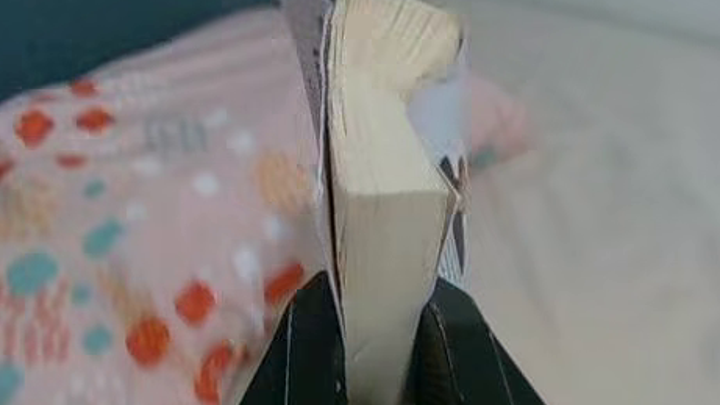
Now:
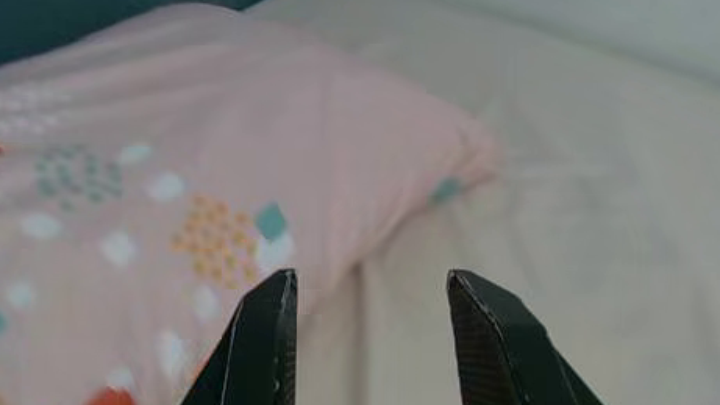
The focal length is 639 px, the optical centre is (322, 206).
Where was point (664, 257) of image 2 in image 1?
[685, 202]
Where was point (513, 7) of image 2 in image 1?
out of view
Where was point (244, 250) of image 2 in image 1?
[304, 191]
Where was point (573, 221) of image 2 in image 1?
[600, 176]
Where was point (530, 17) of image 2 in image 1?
[571, 6]
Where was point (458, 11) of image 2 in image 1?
[503, 5]
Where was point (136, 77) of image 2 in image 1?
[217, 65]
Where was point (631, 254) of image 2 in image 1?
[653, 201]
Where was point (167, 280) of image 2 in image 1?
[243, 207]
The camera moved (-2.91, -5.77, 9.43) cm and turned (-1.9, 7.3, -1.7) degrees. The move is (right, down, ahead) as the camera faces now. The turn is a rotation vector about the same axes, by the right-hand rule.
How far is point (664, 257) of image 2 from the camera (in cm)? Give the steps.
Same point in image 1: (685, 202)
Lens distortion: small
Corrected for the turn = (685, 202) rotated by (1.9, -7.3, 1.7) degrees = (584, 191)
Parallax in x = 584 − 664 = -80 px
Pixels from centre = 584 − 322 = 262 px
Depth = (focal length × move right − pixels from centre × move ahead) / parallax = (639 × (-2.91) − 262 × 9.43) / (-80) = (-1859.49 − 2470.66) / (-80) = -4330.15 / (-80) = 54.1 cm
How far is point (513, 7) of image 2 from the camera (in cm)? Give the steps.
Same point in image 1: out of view, so can't triangulate
Estimated depth ≈ 85.1 cm
